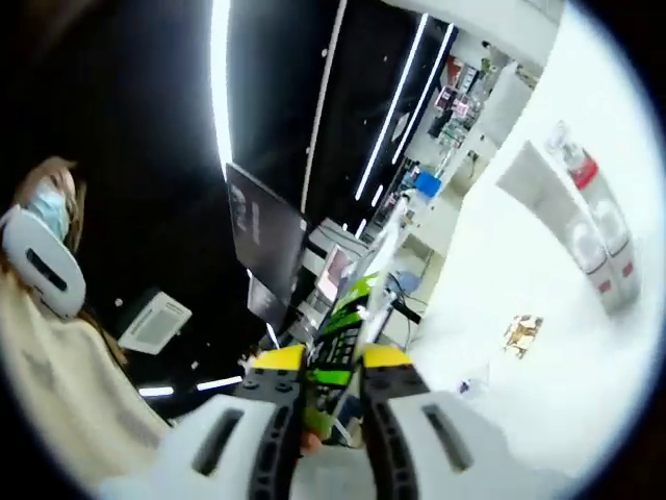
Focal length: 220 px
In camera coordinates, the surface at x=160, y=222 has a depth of 1.7 m.
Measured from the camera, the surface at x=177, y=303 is 2.2 m away.
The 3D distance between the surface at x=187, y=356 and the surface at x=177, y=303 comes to 2.0 m.
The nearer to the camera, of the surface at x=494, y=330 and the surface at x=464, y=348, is the surface at x=494, y=330.
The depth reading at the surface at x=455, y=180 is 2.7 m.
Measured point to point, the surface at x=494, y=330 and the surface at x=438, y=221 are 2.6 m apart.
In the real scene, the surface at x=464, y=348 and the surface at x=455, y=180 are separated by 3.1 m, point to point.
